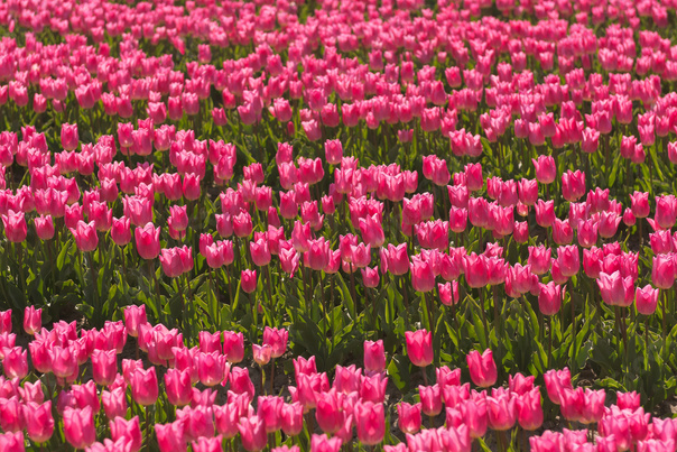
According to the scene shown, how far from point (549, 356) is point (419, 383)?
570 millimetres

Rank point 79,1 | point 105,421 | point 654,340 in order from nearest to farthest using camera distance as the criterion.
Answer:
point 105,421, point 654,340, point 79,1

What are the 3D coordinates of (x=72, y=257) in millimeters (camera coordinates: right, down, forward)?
(-1317, 155, 4700)

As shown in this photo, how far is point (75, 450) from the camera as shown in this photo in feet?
9.77

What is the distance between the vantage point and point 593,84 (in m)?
6.83

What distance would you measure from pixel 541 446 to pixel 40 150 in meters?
3.73

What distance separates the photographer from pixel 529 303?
4254mm

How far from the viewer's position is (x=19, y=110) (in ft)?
22.6

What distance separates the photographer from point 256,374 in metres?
4.20

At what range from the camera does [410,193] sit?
5.70m

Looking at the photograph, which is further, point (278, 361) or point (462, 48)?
point (462, 48)

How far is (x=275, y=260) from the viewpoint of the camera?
4.68 m

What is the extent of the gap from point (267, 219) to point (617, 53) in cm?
376

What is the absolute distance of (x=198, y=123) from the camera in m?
6.82

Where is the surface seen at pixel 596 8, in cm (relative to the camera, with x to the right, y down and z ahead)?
(242, -204, 921)

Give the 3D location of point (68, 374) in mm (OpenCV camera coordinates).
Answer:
(-891, 489, 3134)

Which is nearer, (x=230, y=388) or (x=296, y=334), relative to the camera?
(x=230, y=388)

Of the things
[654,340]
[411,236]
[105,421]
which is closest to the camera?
[105,421]

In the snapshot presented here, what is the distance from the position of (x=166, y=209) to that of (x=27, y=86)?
92.9 inches

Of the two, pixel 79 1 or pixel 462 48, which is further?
pixel 79 1

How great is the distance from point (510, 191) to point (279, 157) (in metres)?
1.42

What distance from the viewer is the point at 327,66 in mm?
7292

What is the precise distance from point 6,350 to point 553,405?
2011 mm
